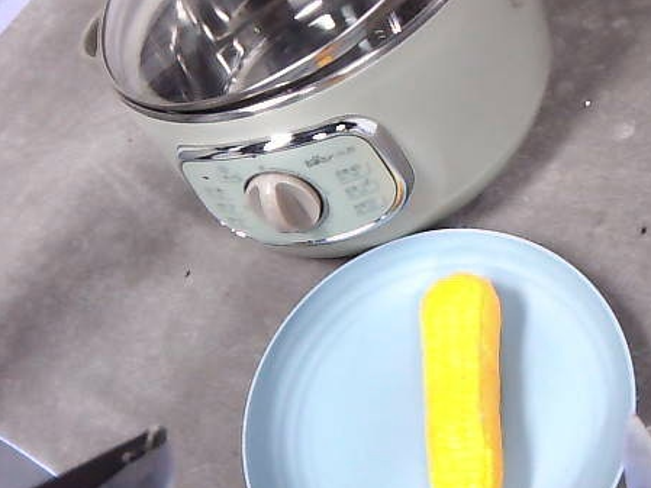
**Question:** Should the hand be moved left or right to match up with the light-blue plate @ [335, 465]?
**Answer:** Left

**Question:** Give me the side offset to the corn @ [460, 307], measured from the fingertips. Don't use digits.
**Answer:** Three centimetres to the right

